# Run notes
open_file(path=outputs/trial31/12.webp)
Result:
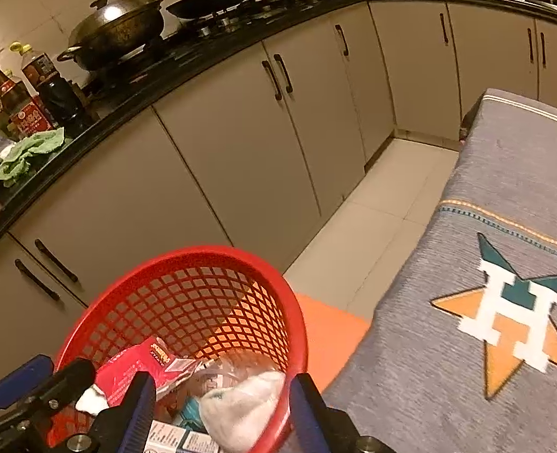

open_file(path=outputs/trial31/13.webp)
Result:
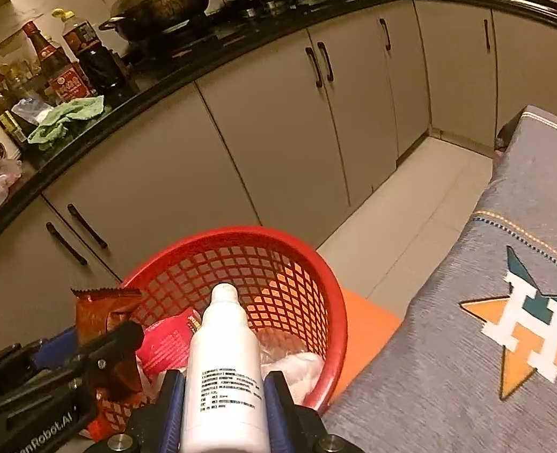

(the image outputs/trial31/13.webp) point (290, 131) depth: 90.3 cm
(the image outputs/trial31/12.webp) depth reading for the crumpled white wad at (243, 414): 17.0 cm
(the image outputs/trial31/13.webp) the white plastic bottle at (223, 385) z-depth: 9.7 cm
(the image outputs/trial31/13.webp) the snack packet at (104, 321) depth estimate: 16.8 cm
